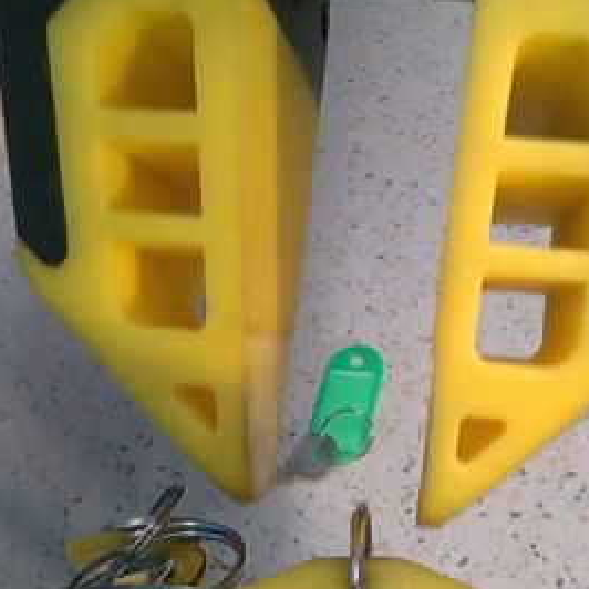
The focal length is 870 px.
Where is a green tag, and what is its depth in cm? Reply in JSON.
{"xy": [355, 377], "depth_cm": 30.8}
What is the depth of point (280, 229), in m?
0.110
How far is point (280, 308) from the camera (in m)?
0.111
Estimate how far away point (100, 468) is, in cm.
31.5
